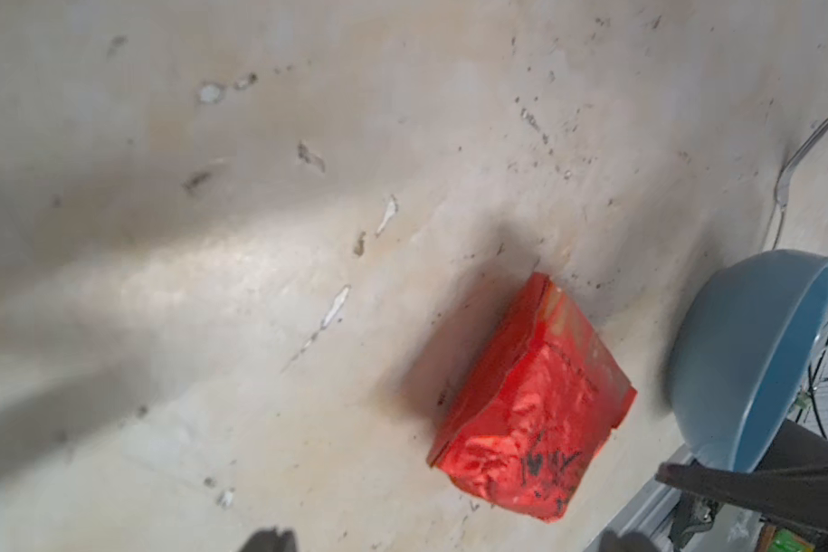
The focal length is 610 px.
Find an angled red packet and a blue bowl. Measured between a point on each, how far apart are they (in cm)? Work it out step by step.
Angled red packet: at (547, 395), depth ≈ 16.2 cm
Blue bowl: at (757, 313), depth ≈ 27.5 cm
Difference in the image plane ≈ 11.7 cm
Depth difference = 27.5 - 16.2 = 11.3 cm
Straight-line distance = sqrt(difference in the image plane^2 + depth difference^2) = sqrt(11.7^2 + 11.3^2) = 16.3 cm
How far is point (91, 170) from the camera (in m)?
0.086
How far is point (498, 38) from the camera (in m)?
0.138
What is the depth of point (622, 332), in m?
0.247
